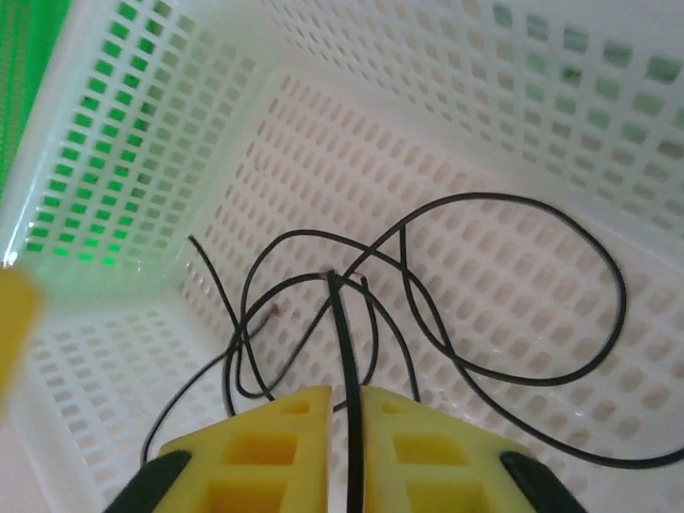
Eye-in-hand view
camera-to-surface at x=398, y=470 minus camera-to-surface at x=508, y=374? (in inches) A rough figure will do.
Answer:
-5
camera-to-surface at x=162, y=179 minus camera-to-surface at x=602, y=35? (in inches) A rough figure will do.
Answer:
7
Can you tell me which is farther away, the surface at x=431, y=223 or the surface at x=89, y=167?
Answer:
surface at x=89, y=167
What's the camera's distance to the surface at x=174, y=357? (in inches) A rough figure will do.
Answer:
11
